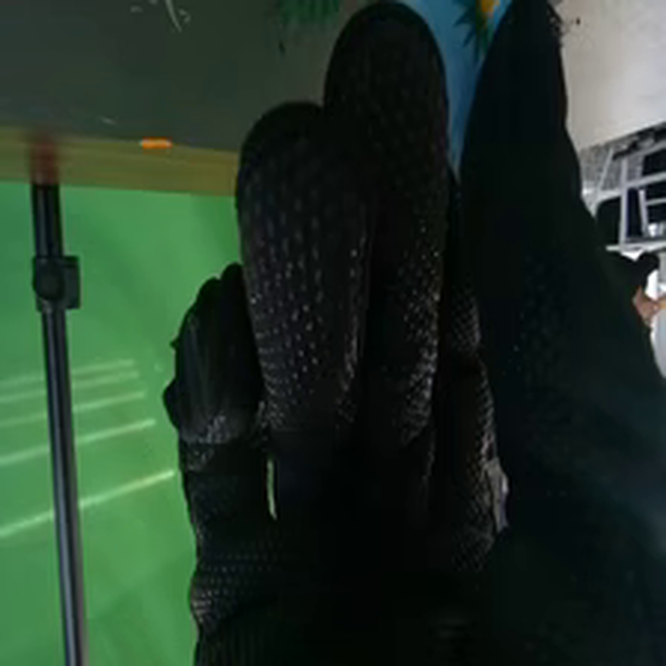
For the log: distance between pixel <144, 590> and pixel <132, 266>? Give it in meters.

Roughly 0.604 metres.

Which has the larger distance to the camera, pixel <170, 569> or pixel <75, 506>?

Pixel <170, 569>.

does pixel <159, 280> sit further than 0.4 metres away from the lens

Yes.

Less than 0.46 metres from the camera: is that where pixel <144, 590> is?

No.

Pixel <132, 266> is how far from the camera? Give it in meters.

Roughly 1.056 metres.

